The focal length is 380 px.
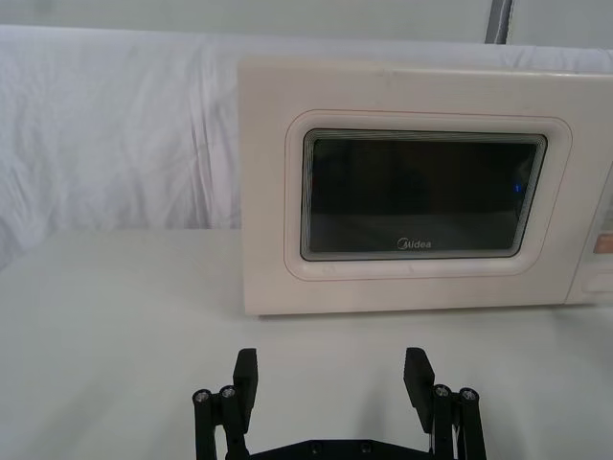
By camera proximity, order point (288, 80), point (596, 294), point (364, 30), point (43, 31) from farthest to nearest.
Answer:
point (364, 30)
point (43, 31)
point (596, 294)
point (288, 80)

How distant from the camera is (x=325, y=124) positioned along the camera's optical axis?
1.023ft

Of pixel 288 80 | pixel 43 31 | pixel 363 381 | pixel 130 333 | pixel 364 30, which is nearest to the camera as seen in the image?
pixel 288 80

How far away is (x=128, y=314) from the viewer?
1.323 feet

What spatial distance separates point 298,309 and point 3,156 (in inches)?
23.02

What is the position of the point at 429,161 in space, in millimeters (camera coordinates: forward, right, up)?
(341, 108, 62)

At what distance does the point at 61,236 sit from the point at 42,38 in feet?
0.986

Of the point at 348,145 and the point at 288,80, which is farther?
the point at 348,145

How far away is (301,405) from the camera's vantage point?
0.985ft

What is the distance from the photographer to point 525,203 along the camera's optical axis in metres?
0.371

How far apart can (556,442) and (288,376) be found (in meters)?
0.209

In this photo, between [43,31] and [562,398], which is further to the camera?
[43,31]

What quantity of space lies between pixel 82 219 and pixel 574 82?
72.7 cm

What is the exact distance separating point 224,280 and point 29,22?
68.9cm

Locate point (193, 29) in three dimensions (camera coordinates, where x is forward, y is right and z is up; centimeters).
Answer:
(78.1, -24.0, 41.8)

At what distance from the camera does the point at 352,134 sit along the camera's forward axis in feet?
1.050

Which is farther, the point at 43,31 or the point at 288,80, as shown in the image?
the point at 43,31

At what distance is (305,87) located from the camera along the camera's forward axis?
297 mm

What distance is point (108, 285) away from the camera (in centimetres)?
45.2

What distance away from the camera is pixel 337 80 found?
0.298 metres

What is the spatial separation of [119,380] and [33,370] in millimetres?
80

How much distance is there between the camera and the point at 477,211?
368mm

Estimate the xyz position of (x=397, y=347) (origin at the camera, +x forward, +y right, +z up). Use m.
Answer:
(0.362, 0.084, -0.112)
